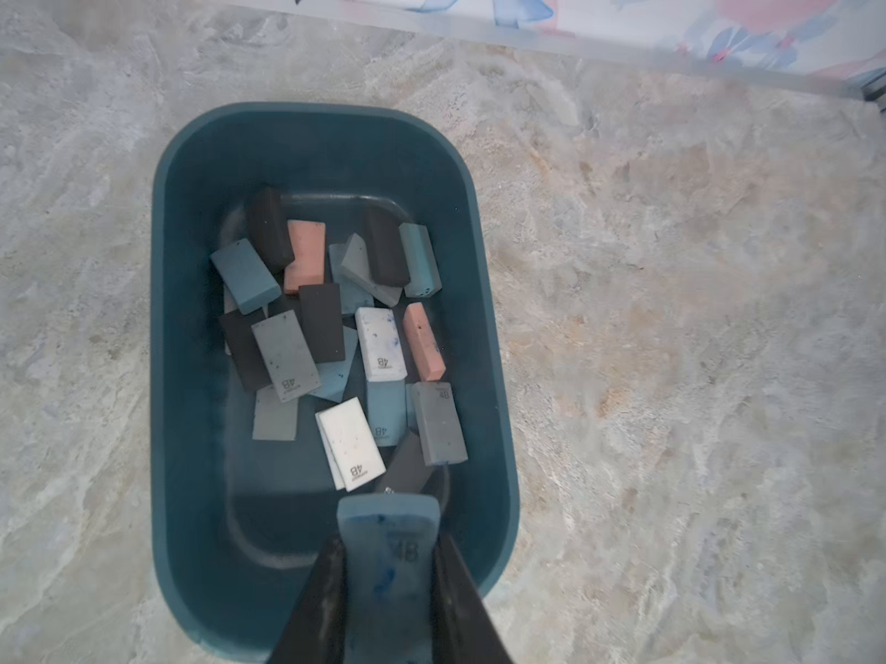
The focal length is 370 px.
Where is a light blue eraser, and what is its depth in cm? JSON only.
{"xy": [388, 413], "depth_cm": 23.0}
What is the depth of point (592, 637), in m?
0.244
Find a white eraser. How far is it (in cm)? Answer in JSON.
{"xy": [377, 330], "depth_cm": 23.1}
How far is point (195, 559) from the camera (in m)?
0.169
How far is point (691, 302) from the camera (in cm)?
30.6
